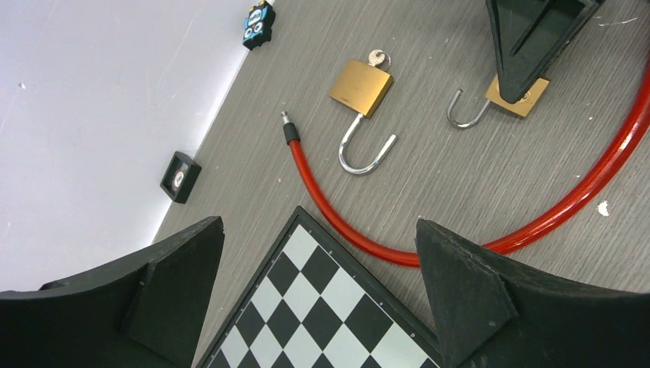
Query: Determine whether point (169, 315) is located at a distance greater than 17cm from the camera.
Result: Nope.
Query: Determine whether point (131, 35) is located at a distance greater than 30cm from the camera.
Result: Yep.
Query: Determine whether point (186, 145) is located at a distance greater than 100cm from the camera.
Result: Nope.
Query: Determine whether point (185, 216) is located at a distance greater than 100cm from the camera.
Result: Nope.
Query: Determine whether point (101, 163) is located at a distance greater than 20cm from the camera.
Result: Yep.
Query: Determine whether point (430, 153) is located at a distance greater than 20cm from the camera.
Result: Yep.
